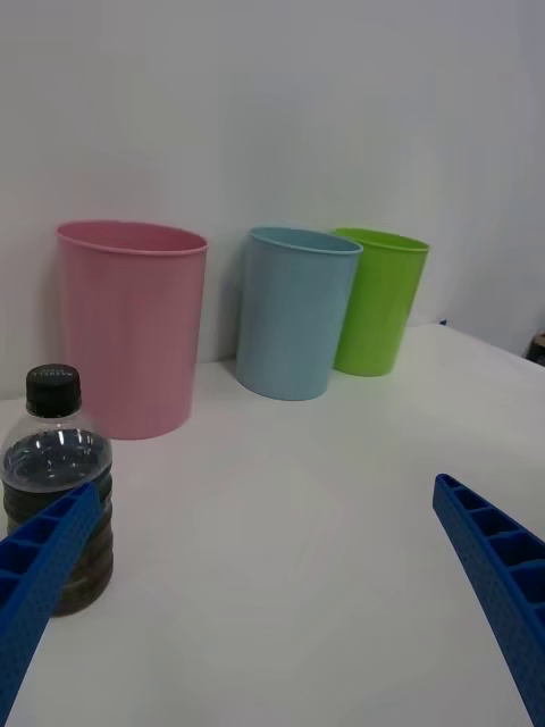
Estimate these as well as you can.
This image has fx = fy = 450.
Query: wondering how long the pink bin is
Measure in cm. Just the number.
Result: 26.3
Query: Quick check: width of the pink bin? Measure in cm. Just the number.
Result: 14.5
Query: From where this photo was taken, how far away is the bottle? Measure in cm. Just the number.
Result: 27.7
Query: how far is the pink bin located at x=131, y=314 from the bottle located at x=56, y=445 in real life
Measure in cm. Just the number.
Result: 20.2
